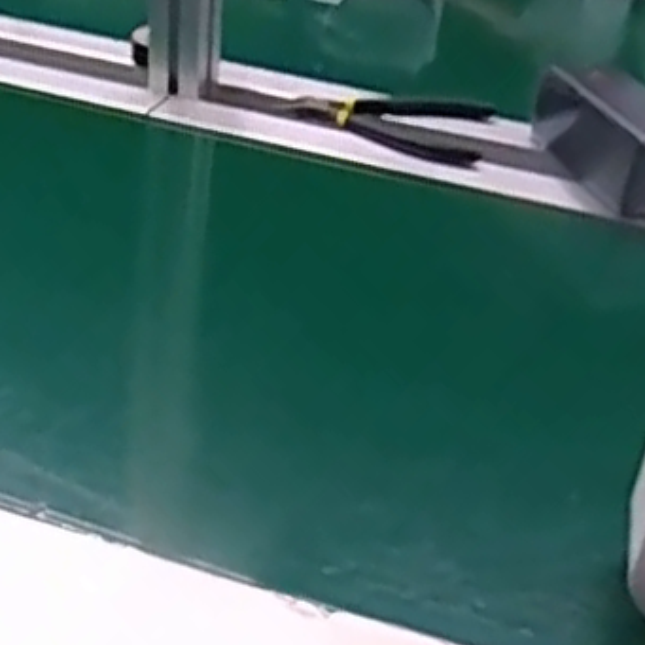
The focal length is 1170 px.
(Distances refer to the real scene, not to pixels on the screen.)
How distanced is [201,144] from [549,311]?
10.91 inches

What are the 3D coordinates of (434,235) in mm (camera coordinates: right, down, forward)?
(75, -58, 805)

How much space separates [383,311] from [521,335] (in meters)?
0.096

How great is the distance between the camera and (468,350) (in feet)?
2.654

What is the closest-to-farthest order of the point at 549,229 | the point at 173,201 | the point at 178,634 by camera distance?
the point at 178,634 < the point at 549,229 < the point at 173,201

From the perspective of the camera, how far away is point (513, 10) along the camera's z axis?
1.306m

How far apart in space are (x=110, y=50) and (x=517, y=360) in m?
0.400

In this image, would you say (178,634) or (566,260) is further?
(566,260)

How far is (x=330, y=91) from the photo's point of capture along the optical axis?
86.6cm

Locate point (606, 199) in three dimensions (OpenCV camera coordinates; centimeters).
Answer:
(18.2, -7.8, 77.7)

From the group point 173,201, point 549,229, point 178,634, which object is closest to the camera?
point 178,634

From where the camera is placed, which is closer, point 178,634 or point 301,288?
point 178,634

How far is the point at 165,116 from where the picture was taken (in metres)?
0.848

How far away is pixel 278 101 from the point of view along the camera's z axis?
0.855 meters

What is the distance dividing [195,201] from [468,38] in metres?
0.477

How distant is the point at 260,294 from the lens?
2.856 feet

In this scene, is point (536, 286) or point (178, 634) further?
point (536, 286)

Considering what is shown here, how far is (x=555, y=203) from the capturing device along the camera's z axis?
78.5 cm

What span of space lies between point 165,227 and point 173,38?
0.144 m

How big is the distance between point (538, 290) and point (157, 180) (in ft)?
0.985

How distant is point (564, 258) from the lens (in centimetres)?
78.8

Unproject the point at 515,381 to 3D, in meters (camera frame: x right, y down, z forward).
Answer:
(0.130, 0.040, 0.804)

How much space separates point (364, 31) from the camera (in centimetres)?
118.4
